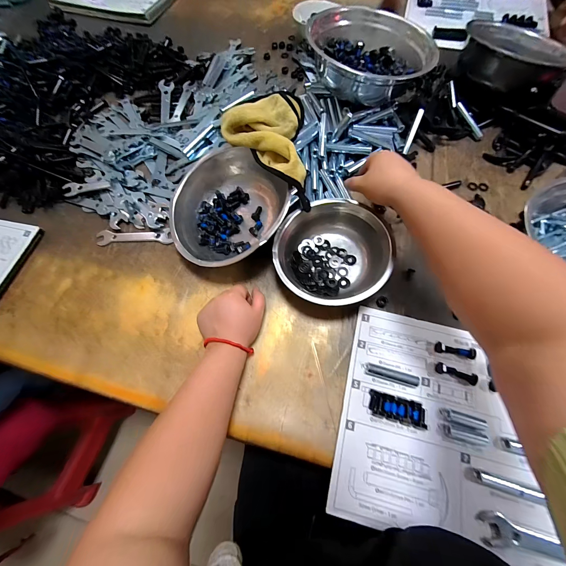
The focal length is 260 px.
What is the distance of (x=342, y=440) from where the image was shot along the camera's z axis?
353 mm

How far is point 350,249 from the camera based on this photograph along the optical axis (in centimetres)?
45.8

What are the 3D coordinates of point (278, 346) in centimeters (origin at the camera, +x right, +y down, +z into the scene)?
(-0.7, 10.2, 41.1)

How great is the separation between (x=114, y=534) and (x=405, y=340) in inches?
15.93

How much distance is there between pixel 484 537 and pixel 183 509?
1.175 feet

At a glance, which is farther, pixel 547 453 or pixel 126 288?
pixel 126 288

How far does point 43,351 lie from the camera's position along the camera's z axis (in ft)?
1.382

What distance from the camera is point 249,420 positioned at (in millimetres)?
371

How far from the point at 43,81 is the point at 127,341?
722mm

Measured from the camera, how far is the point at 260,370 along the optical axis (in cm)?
39.9

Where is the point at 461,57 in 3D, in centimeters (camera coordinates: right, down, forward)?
(39.6, -50.0, 56.7)

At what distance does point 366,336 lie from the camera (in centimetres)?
40.4

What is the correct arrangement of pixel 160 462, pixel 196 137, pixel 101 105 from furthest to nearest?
pixel 101 105 → pixel 196 137 → pixel 160 462

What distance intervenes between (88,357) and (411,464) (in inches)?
19.85

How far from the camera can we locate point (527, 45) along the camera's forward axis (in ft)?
1.785

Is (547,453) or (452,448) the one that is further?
(452,448)

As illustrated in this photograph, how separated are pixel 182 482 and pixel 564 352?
1.182 ft

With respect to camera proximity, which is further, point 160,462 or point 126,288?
point 126,288

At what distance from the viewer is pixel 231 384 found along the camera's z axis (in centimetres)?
35.2

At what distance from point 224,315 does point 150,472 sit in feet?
0.622

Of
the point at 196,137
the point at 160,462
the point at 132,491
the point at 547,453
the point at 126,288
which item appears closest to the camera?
the point at 547,453

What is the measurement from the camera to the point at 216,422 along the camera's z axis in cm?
32.3

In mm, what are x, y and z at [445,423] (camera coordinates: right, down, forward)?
(226, 195, 358)
